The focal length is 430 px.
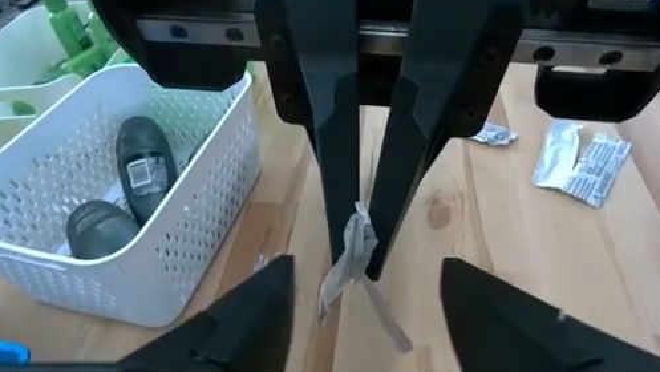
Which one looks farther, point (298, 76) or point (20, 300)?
point (20, 300)

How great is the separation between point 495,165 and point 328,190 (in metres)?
0.29

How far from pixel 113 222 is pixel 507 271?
0.27 meters

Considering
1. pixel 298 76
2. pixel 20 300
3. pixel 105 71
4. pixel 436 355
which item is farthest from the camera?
pixel 105 71

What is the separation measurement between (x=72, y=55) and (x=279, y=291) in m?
0.55

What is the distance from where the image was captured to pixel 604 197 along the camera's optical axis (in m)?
0.32

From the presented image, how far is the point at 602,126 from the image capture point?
37.8 centimetres

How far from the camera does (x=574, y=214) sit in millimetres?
311

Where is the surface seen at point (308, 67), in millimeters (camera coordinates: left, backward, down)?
(6, -120, -33)

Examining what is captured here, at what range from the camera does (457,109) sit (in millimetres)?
142

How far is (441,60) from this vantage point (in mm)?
117

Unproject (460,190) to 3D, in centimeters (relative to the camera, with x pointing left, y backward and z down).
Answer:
(-10.3, -34.2, 0.4)

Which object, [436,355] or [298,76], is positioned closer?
[298,76]

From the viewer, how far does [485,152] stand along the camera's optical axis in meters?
0.37

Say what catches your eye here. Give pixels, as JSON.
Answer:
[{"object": "crumpled clear packet", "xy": [352, 253]}]

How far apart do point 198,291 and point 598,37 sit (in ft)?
0.88

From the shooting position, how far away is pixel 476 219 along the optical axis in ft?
1.04

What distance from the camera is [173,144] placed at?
15.75 inches
